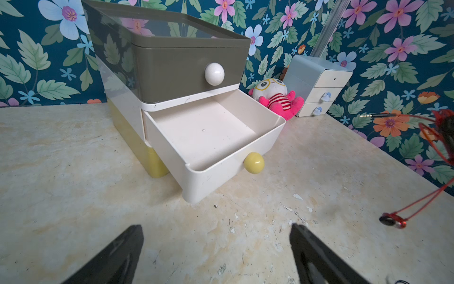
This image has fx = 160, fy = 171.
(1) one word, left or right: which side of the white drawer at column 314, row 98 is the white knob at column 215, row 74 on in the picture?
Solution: left
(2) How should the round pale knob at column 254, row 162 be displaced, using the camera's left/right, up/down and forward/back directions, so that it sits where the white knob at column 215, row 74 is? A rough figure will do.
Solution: left 55 mm, up 117 mm and forward 4 mm
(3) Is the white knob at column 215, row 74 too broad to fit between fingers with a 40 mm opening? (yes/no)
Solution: no
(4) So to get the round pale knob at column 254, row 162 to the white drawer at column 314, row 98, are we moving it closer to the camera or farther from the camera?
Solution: farther
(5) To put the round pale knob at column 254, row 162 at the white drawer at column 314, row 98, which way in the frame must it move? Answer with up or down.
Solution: up
